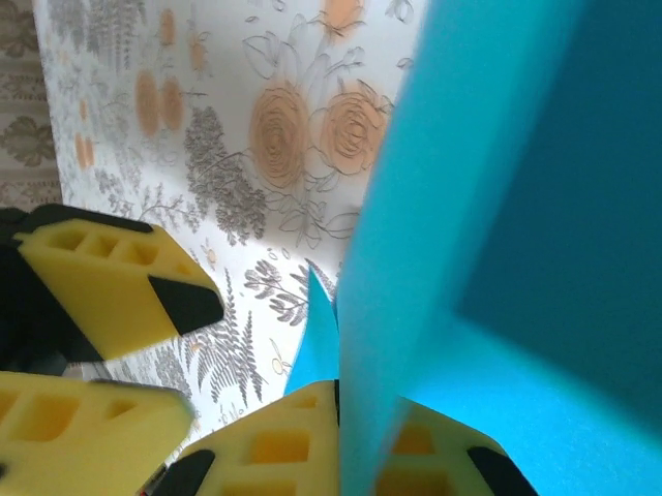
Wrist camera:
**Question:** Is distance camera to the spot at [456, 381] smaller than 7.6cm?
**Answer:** no

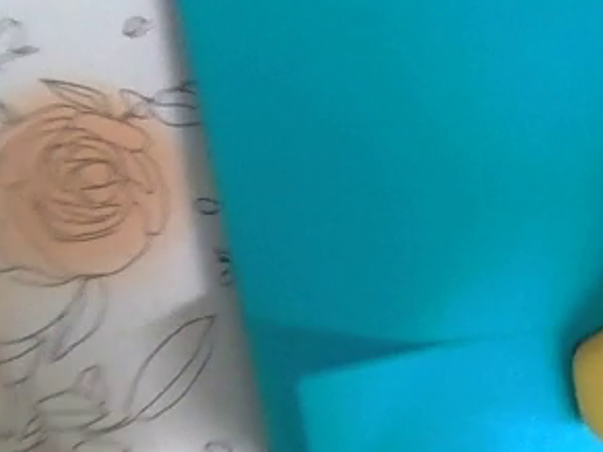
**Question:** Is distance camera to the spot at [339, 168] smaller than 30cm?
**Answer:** yes

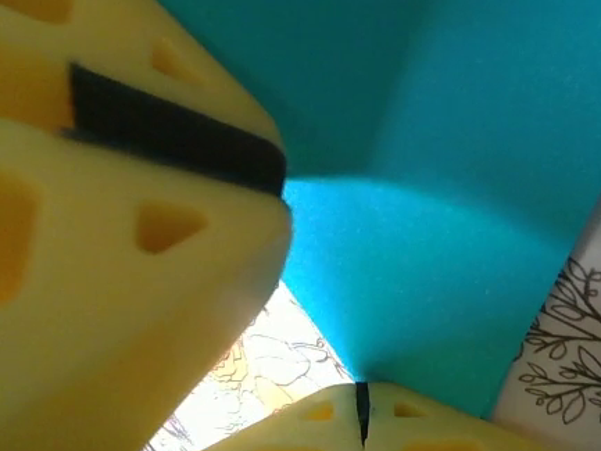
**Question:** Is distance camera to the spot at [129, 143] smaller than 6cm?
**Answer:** yes

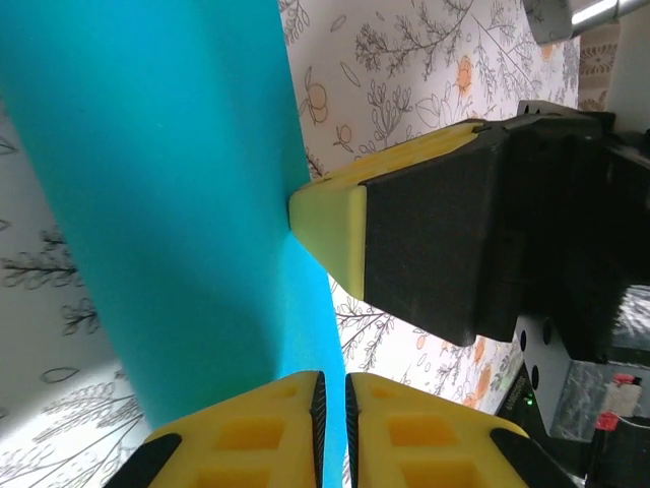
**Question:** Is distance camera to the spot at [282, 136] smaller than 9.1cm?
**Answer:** no

